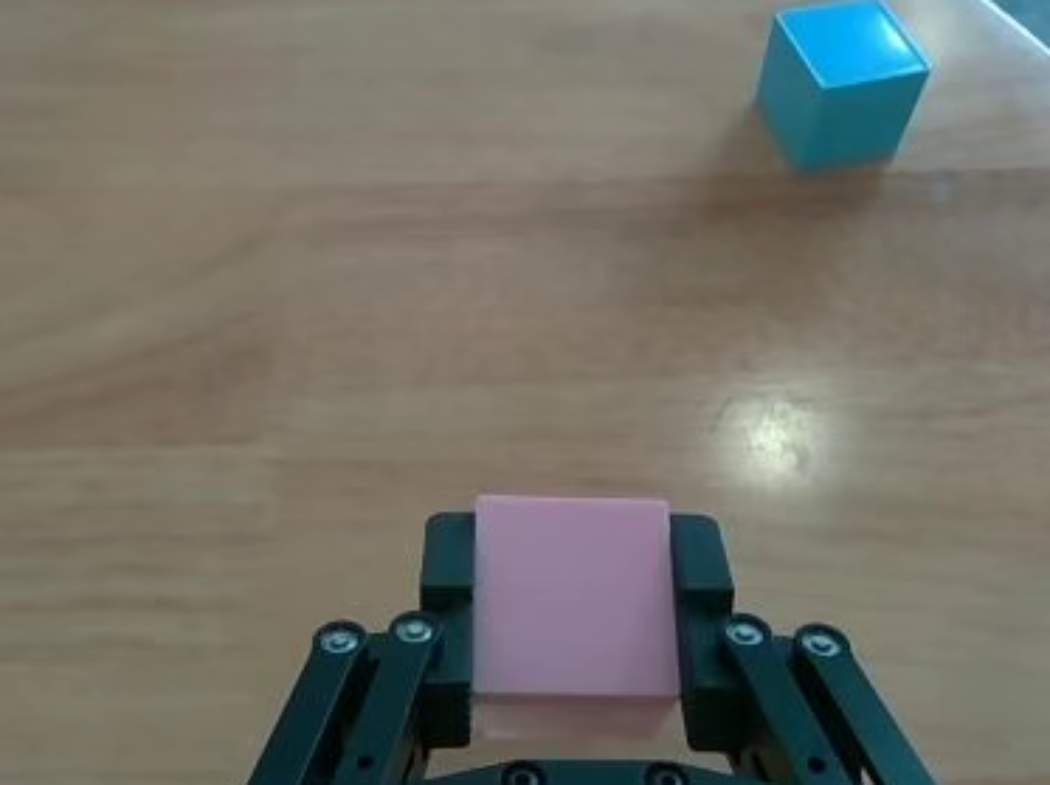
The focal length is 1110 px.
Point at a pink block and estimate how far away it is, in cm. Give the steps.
Position in the image: (575, 634)
Opposite edges: (575, 499), (575, 732)
Apparent size = 732 - 499 = 233 px
True size ≈ 3.3 cm
Distance = focal length * true size / apparent size = 1110 * 3.3 / 233 = 15.7 cm
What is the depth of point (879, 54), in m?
0.278
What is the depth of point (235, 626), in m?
0.216
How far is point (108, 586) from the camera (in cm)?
22.1
